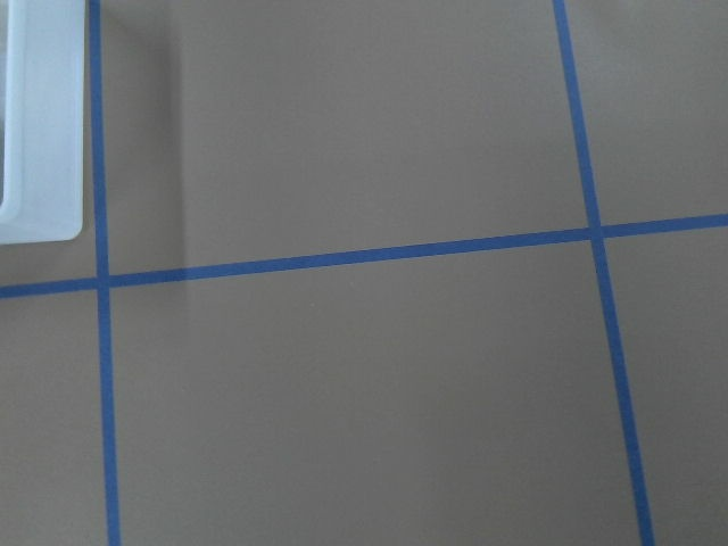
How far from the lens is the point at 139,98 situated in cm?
44.5

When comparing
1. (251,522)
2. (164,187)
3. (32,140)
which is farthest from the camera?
(164,187)

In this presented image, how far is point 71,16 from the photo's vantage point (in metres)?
0.43

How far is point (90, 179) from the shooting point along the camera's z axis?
17.22 inches

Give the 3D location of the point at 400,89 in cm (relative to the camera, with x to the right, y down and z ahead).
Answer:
(3.0, -15.6, 44.1)

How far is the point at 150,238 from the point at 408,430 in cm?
25.7

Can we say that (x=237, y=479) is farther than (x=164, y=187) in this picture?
No

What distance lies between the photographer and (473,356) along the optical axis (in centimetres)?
41.3

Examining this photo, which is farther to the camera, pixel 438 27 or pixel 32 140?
pixel 438 27

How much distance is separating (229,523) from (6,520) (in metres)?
0.17

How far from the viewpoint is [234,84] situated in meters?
0.45

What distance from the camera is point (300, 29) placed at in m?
0.45

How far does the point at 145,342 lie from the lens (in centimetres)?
41.9

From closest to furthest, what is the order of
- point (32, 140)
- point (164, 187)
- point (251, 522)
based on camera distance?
point (32, 140) < point (251, 522) < point (164, 187)

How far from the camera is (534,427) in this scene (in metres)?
0.41

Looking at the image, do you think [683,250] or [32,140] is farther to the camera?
[683,250]

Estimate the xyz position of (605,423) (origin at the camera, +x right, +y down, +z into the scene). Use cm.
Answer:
(18.5, 11.3, 40.5)

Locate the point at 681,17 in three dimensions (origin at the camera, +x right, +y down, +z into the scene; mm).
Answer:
(268, -219, 444)

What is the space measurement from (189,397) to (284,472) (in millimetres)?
94

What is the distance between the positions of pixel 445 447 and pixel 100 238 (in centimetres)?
32.1

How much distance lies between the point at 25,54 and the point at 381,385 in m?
0.34

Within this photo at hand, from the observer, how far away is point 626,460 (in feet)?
1.32

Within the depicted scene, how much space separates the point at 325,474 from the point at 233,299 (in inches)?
6.04
